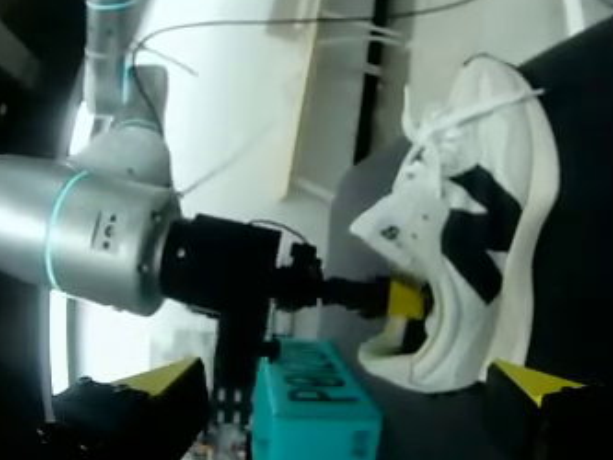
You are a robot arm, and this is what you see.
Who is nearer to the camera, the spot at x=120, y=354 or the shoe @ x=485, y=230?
The shoe @ x=485, y=230 sits closer.
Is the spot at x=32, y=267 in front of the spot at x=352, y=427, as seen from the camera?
yes
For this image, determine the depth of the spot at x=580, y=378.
That's 196 mm.
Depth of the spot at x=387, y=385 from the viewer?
514 mm or so.
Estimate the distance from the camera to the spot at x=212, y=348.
2969 mm, roughly.
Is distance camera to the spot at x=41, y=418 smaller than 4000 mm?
yes
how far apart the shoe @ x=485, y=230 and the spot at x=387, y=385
Roughly 339 mm in a straight line.
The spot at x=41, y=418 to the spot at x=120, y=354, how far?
~1054 mm
